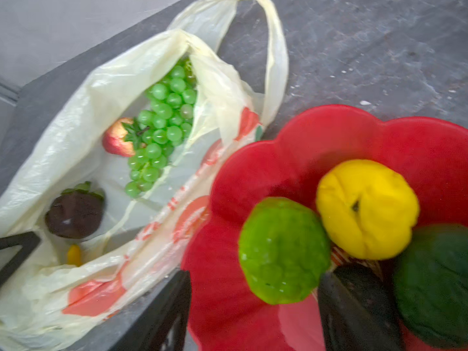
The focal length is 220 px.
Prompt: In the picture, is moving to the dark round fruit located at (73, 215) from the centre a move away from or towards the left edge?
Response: Towards

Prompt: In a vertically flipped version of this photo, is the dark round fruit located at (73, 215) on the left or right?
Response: Left

